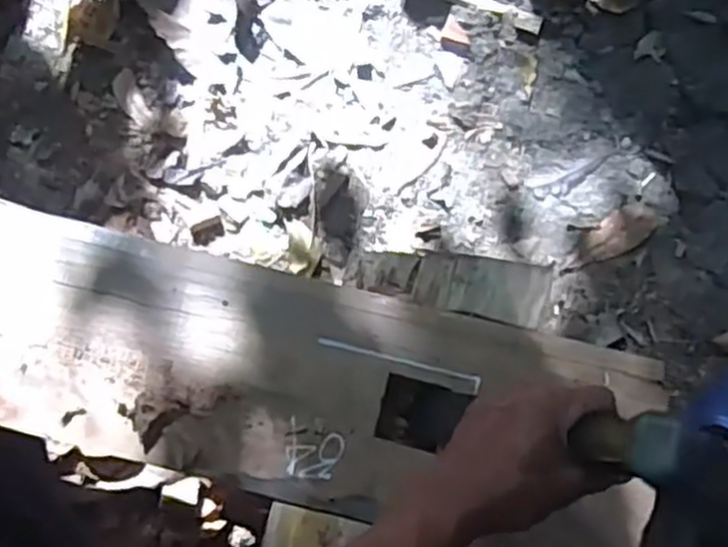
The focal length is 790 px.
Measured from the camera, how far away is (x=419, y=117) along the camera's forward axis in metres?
1.115

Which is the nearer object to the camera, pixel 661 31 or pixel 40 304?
pixel 40 304

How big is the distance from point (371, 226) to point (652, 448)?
2.259ft

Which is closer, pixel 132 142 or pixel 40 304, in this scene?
pixel 40 304

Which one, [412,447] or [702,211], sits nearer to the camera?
[412,447]

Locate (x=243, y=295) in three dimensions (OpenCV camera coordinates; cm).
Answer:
(-9.6, 1.8, 63.5)

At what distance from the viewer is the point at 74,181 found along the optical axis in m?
1.074

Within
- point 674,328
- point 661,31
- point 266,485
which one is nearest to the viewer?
point 266,485

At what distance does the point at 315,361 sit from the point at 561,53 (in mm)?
737

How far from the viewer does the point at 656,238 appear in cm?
107.8

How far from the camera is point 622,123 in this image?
1.123 m

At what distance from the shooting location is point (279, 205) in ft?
3.524

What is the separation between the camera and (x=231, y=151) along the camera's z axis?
1.094 m

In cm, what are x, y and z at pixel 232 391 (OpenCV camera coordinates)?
(-10.1, 9.1, 61.4)

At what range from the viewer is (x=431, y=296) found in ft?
2.133

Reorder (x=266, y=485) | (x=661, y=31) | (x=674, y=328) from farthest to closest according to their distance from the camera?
(x=661, y=31), (x=674, y=328), (x=266, y=485)

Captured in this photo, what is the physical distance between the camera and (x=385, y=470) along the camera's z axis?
596 millimetres

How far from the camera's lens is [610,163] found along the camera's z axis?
1105mm

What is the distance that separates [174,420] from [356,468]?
0.468ft

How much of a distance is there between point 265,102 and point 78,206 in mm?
294

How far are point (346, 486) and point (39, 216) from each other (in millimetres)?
336

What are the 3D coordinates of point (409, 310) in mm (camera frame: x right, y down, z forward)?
(36, 30, 634)

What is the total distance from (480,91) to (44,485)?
761 millimetres
